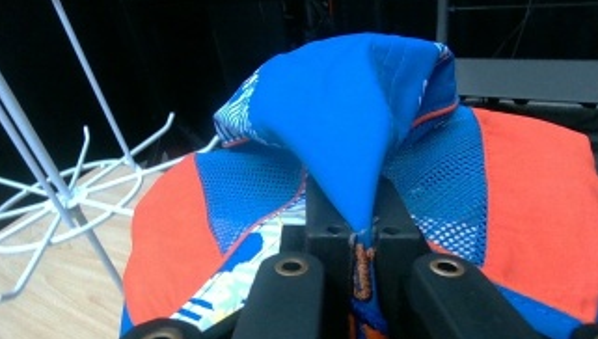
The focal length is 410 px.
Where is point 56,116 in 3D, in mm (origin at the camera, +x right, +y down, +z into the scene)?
(-773, -169, 1306)

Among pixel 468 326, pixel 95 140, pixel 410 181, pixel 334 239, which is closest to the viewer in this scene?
pixel 468 326

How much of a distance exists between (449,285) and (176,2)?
4.740 ft

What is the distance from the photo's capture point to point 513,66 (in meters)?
1.450

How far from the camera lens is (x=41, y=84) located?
1.258 m

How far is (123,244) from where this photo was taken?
56.0cm

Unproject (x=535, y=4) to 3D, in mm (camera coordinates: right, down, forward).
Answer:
(824, -574, 1411)

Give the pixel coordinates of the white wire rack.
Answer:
[51, 194]

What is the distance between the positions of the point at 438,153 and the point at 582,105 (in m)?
1.973

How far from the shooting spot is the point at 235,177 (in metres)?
0.170

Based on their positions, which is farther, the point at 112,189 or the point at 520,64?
the point at 520,64

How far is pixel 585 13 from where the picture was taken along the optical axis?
4.493 feet

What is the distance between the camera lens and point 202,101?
1736mm

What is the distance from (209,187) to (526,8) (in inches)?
64.03

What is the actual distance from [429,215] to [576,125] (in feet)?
6.191

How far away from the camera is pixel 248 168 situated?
0.566 feet

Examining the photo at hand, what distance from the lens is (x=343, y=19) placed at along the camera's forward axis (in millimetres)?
1703

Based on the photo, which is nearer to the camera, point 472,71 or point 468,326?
point 468,326
